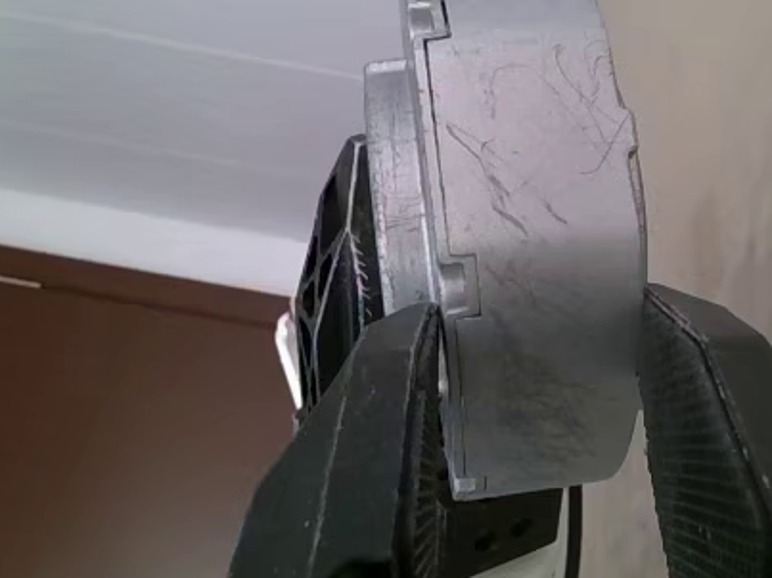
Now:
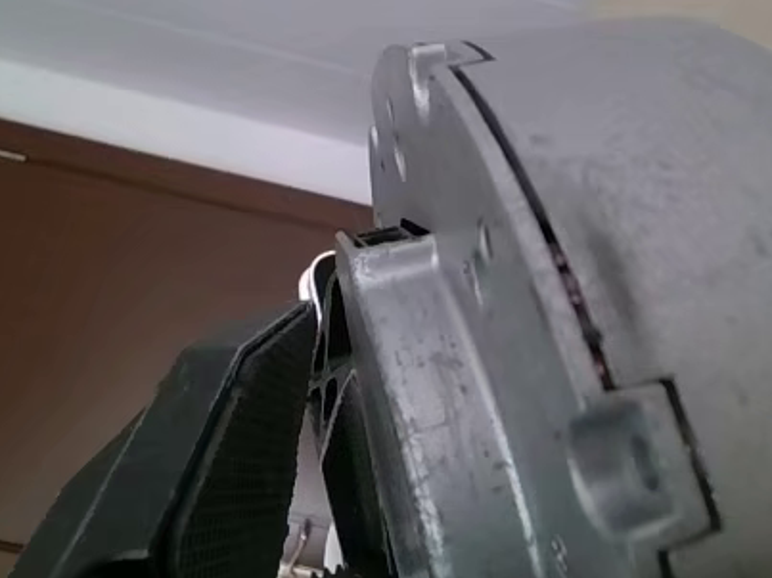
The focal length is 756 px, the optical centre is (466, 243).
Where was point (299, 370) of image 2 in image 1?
on the gripper
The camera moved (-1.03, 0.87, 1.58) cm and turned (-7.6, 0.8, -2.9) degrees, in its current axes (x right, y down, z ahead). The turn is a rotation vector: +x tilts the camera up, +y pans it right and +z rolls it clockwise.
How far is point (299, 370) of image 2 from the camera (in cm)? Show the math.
Same point in image 1: it moves with the camera, so can't triangulate
Estimated depth ≈ 9.6 cm
